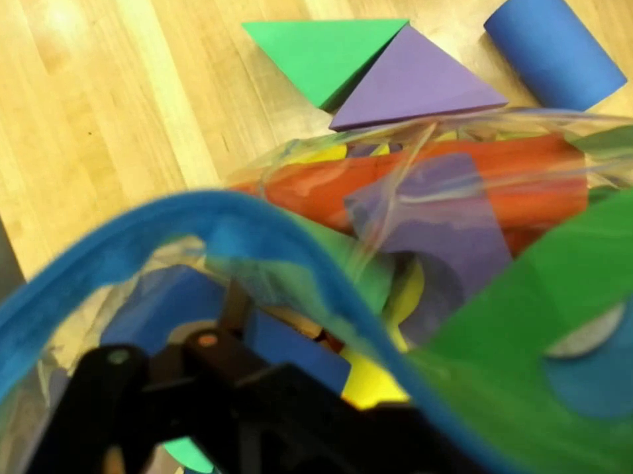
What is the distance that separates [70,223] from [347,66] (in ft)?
0.858

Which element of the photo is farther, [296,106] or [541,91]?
[296,106]

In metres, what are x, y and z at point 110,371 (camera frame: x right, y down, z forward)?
(-0.042, 0.027, 0.098)

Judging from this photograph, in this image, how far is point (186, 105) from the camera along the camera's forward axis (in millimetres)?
359

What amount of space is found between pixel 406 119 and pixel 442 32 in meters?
0.071

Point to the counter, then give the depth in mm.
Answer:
(97, 86), 374 mm

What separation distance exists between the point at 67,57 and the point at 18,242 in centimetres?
16.2

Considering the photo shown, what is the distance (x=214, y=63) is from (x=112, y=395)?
0.303m

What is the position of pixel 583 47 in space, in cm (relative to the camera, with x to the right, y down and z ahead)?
(14.3, -10.2, 26.4)

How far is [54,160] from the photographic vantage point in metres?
0.392

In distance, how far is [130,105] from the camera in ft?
1.211

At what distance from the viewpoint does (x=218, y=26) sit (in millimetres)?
345

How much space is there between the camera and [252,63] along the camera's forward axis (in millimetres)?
343

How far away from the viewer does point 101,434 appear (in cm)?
8.2

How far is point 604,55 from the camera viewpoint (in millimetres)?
268

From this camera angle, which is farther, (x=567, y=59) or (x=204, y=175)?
(x=204, y=175)

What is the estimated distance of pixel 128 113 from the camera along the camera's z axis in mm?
371

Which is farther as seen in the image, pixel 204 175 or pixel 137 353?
pixel 204 175
